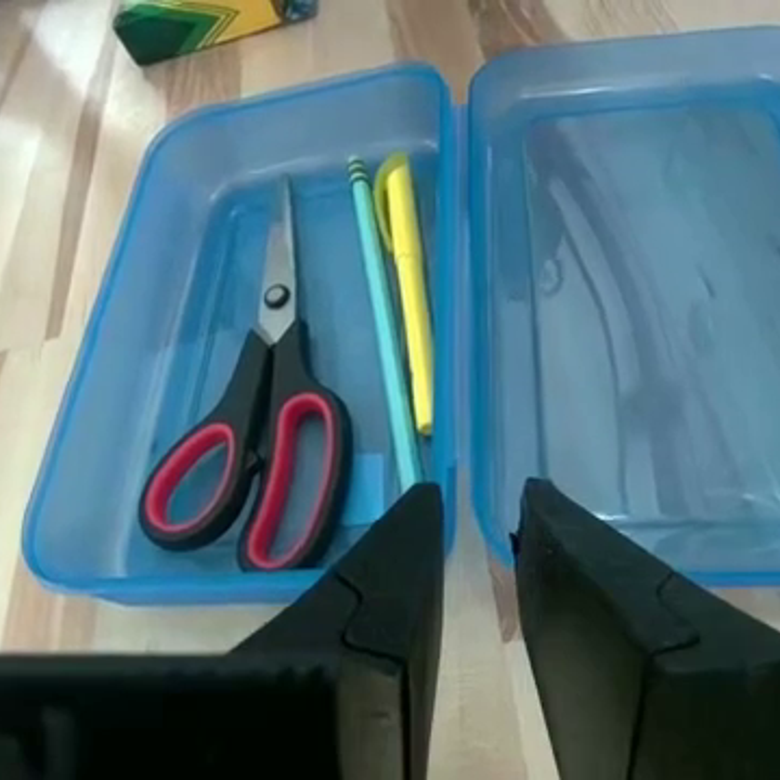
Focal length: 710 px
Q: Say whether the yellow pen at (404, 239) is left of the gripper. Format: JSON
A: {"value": true}
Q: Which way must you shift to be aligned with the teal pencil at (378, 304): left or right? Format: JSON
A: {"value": "left"}
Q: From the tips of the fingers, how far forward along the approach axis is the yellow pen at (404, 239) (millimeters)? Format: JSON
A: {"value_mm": 184}
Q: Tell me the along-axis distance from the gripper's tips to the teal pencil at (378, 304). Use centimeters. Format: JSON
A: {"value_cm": 16.5}
